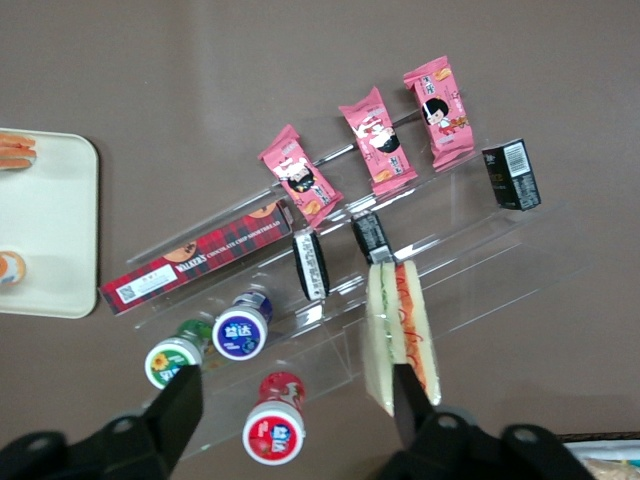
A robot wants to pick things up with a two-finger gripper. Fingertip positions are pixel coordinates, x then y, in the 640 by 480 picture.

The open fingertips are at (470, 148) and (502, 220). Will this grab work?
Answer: No

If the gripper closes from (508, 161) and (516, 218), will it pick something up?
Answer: No

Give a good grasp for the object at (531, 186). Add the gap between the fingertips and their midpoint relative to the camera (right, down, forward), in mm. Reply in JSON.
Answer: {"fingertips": [[491, 140], [514, 216]], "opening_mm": 90, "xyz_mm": [202, -70, 433]}

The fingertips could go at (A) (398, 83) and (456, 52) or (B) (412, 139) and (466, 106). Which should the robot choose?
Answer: B

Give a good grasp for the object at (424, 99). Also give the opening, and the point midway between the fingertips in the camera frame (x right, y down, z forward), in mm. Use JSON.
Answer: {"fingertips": [[414, 142], [460, 89]], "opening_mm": 90, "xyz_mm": [147, -162, 500]}

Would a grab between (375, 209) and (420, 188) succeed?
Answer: No

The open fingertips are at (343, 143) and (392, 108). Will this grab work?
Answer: Yes

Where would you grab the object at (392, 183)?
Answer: [[351, 155], [398, 132]]

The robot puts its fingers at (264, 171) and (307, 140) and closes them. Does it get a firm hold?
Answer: Yes

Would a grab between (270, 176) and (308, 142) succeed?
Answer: Yes

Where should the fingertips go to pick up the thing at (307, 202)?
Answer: [[269, 175], [311, 153]]

